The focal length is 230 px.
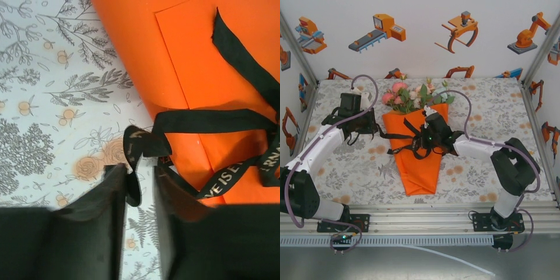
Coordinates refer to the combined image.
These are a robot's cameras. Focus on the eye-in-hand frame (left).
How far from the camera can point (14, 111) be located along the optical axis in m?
0.248

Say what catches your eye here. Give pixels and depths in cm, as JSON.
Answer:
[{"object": "paper", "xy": [233, 82], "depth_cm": 24.6}]

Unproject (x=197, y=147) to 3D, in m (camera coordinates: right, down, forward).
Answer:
(0.062, 0.008, 0.244)

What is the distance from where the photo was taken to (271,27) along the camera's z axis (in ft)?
0.789

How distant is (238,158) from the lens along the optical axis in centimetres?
26.1

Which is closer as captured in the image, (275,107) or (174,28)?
(174,28)

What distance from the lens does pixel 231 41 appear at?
0.232 m

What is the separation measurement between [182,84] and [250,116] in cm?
8.5

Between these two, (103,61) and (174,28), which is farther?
(103,61)

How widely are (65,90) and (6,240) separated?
24.5 centimetres

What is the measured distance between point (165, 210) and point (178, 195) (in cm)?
1.5

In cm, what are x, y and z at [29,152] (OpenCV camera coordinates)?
(-12.6, 1.4, 25.8)

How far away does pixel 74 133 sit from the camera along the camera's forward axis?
26.7cm

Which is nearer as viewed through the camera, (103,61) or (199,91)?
(199,91)

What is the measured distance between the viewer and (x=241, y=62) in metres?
0.242

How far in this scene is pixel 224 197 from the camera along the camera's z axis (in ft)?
0.865

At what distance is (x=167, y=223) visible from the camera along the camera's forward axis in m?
0.077

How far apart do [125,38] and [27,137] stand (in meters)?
0.152
